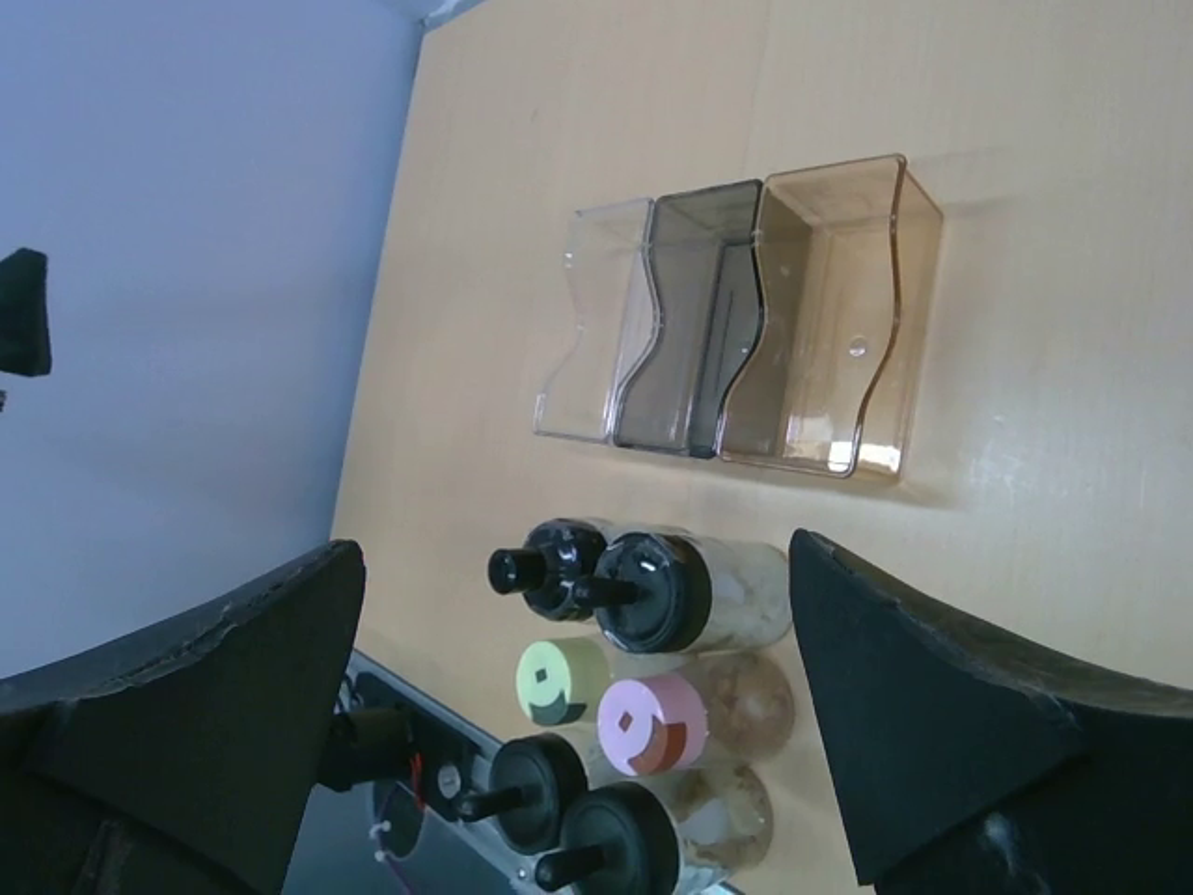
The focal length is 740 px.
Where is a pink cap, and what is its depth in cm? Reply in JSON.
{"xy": [653, 718], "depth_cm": 35.1}
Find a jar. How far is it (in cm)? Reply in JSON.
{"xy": [630, 838], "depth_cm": 34.8}
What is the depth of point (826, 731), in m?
0.122
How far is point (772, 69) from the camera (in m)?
0.489
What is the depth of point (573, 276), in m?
0.594
